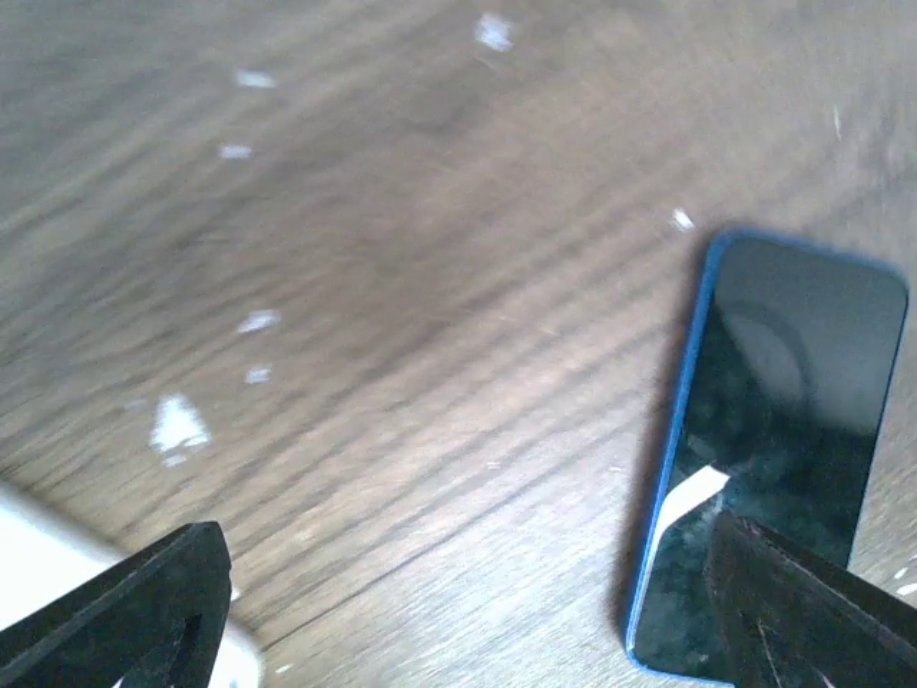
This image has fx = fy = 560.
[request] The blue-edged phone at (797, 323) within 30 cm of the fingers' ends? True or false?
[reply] True
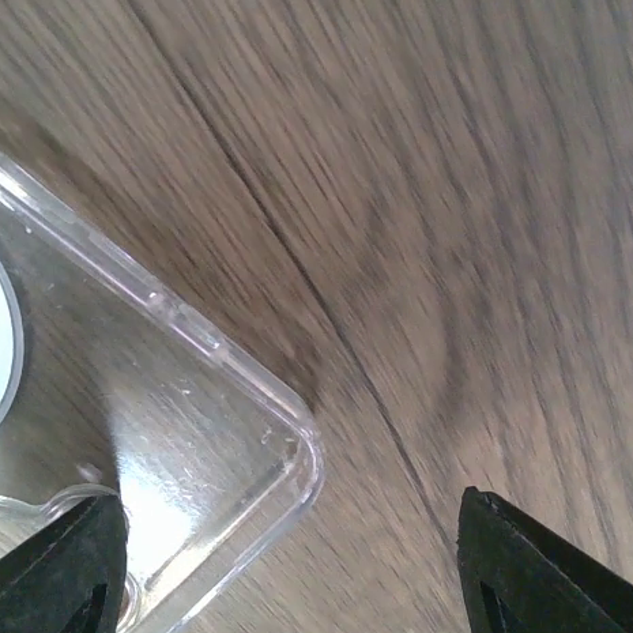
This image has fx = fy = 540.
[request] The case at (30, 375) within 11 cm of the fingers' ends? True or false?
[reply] True
